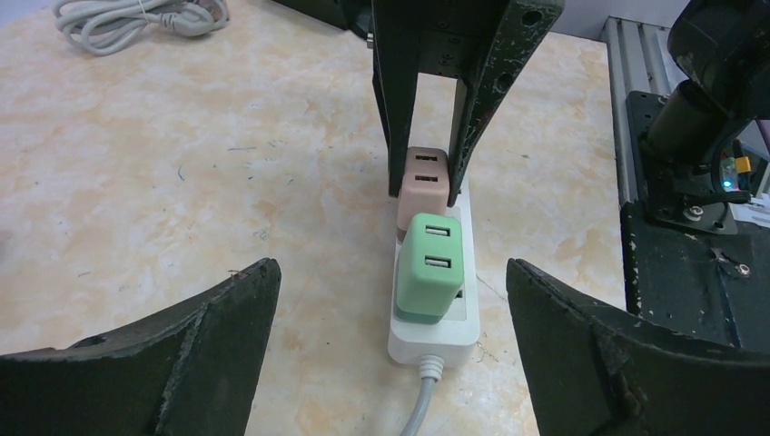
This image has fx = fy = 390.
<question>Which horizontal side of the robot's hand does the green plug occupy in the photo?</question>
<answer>right</answer>
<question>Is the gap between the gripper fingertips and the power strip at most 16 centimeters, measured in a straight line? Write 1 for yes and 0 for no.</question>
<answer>1</answer>
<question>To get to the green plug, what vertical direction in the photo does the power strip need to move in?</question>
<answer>up</answer>
